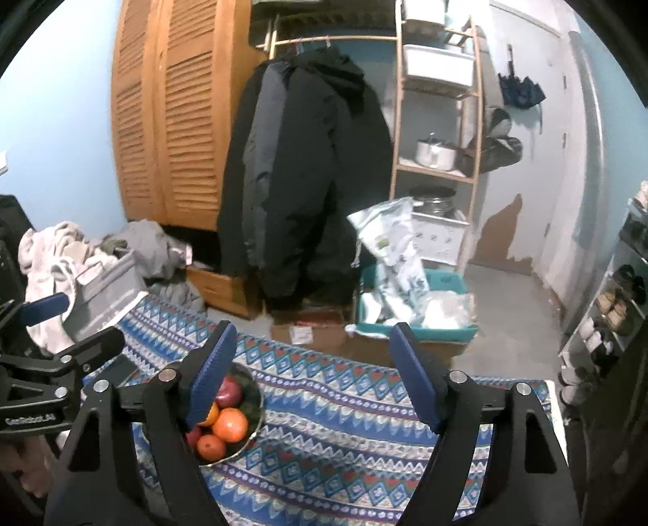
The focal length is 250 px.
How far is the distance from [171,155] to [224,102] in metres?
0.315

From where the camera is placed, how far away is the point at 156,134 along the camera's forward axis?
74.9 cm

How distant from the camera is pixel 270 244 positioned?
682 millimetres

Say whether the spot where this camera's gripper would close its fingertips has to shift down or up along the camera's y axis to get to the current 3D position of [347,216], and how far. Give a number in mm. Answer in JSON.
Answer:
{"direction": "up", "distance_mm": 150}

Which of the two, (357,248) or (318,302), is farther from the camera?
(318,302)

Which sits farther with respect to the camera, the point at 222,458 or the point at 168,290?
the point at 168,290

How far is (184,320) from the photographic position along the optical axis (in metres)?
0.562

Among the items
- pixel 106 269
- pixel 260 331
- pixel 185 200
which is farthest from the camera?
pixel 260 331

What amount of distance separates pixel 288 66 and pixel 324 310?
0.859 m

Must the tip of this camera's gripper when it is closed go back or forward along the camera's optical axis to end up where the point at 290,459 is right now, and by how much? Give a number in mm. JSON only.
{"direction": "forward", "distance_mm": 168}

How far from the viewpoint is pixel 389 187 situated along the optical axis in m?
0.799

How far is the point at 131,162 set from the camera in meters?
0.854

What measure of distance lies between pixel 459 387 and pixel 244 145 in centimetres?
74.2

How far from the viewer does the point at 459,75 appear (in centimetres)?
49.6

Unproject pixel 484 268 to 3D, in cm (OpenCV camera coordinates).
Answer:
(123.7, 4.5, 150.8)

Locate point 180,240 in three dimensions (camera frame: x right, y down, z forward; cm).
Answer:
(-62.4, -9.8, 105.2)

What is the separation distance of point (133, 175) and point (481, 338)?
1.824 meters

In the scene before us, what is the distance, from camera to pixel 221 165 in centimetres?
74.0

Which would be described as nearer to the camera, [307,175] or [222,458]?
[222,458]

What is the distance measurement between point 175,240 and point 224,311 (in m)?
0.406

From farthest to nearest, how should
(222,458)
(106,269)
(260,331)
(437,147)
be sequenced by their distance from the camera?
1. (260,331)
2. (437,147)
3. (106,269)
4. (222,458)

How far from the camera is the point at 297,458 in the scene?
0.300 m

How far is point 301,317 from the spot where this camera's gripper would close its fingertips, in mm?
796

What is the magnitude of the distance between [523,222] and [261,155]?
5.723 feet

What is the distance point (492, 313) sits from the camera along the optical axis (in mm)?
1109

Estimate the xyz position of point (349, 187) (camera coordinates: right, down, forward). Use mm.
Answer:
(97, -204, 658)

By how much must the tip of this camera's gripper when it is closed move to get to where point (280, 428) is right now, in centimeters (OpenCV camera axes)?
(-5.5, 23.5, 20.9)
